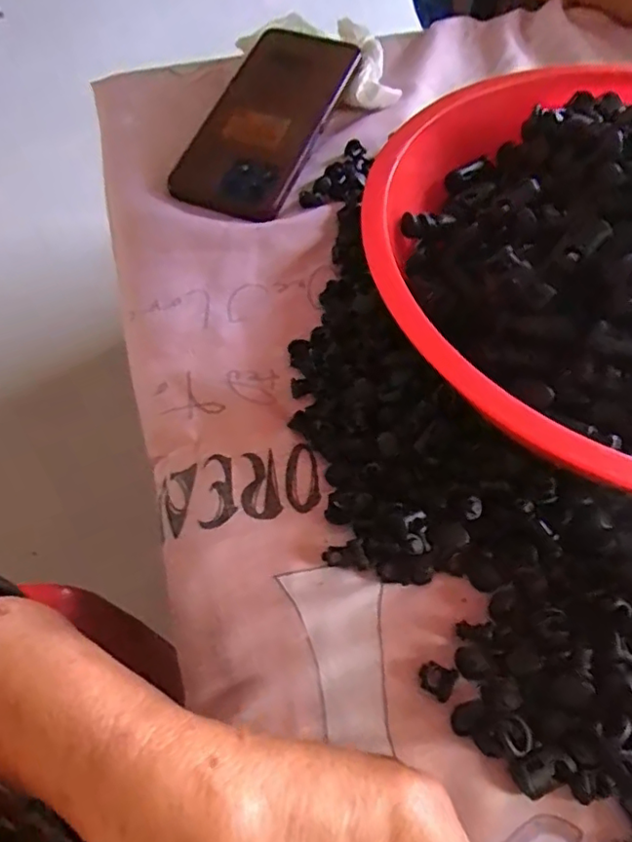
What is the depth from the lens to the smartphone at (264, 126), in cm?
37.3
